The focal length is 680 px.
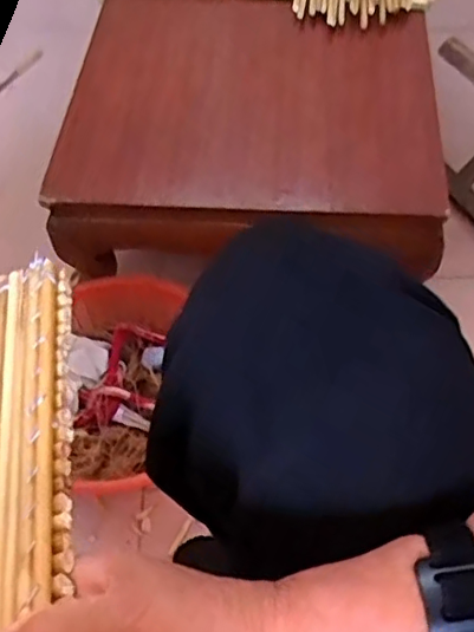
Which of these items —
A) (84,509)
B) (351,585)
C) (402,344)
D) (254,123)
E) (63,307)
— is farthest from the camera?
(254,123)

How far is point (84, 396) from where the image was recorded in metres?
0.79

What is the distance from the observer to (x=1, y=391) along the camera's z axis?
0.33 m

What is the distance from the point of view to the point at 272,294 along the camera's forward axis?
1.013 feet

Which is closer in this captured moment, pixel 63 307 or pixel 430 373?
pixel 430 373

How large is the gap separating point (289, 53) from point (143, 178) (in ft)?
0.98

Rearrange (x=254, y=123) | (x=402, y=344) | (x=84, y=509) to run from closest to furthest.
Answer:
(x=402, y=344)
(x=84, y=509)
(x=254, y=123)

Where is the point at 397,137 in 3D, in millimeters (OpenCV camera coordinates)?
(190, -208, 808)

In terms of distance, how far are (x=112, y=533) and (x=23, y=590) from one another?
1.625 ft

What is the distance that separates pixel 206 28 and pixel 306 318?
0.78 meters

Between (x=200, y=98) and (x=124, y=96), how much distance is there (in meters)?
0.09

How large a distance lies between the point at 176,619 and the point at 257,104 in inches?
28.51

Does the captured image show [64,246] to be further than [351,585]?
Yes

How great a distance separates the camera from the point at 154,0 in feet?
3.40

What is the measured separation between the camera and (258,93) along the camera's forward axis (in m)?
0.88

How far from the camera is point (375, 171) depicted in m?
0.79

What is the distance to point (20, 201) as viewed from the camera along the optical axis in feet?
3.54

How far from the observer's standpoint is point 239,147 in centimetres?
80.9

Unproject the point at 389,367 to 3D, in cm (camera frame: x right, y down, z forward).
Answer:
(7.0, 2.4, 30.8)

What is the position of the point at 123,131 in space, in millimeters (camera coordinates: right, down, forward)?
(-131, -214, 839)

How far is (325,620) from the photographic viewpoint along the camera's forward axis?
25.6 cm

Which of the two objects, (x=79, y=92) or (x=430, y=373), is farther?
(x=79, y=92)

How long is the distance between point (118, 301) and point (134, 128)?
0.20 meters
